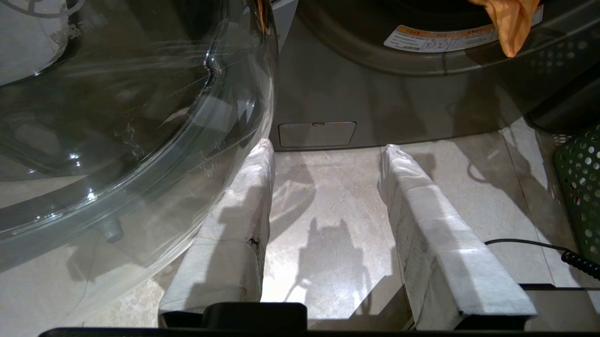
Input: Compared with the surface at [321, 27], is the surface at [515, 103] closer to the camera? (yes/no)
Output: no
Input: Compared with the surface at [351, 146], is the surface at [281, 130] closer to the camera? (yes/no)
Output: yes
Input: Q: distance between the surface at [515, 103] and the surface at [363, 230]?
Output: 0.425 metres
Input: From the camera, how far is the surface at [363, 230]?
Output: 0.685 metres
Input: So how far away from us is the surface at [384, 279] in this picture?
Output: 0.648 metres
